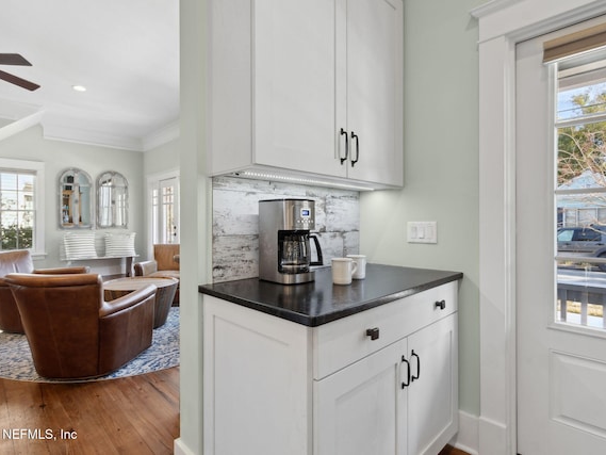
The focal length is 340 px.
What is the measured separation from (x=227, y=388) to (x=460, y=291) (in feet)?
4.21

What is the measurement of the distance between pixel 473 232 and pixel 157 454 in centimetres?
200

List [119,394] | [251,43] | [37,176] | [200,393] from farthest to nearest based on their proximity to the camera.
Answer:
1. [37,176]
2. [119,394]
3. [200,393]
4. [251,43]

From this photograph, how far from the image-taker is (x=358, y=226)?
2.27 m

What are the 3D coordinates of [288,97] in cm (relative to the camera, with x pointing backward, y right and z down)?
(-135, -6, -52)

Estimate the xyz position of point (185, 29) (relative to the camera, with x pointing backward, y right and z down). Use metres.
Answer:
(-1.52, -0.54, -0.90)

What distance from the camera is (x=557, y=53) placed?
5.01 ft

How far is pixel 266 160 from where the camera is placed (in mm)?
1270

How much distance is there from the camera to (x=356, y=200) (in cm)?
226

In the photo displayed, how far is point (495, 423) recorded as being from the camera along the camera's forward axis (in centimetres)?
166

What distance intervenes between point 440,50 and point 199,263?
1727mm

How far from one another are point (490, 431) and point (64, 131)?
7.65 m

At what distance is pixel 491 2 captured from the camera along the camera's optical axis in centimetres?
165

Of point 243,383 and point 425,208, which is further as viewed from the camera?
point 425,208

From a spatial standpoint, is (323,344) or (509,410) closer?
(323,344)

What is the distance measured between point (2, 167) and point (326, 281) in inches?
268

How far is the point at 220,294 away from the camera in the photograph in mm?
1324

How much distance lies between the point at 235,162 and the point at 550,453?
196 cm

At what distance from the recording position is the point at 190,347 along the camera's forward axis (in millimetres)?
1541

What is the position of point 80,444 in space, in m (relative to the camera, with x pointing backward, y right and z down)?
(-1.79, -1.20, 1.17)

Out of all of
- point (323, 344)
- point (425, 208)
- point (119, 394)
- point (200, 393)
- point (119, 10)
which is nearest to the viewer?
point (323, 344)

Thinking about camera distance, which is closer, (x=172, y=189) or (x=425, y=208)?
(x=425, y=208)

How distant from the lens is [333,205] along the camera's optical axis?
2.10 m
